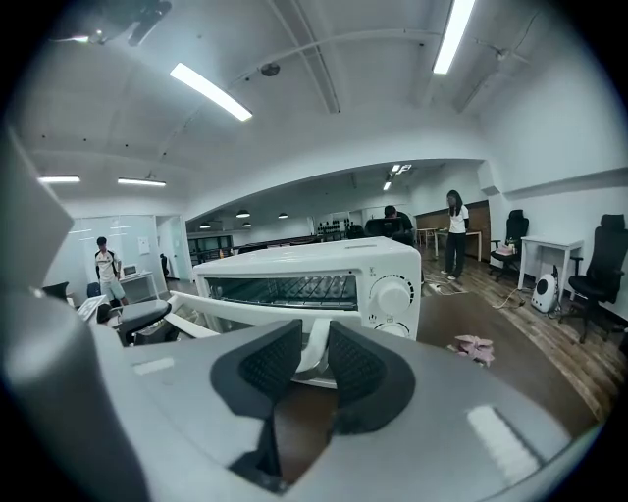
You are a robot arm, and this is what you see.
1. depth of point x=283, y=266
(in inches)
7.9in.
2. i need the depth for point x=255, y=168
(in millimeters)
2778mm.
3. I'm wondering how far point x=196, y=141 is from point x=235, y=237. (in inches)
134.2in.
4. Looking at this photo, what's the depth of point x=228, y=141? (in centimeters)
266.4cm.
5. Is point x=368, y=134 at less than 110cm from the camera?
No.
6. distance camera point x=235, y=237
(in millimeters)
5061mm.
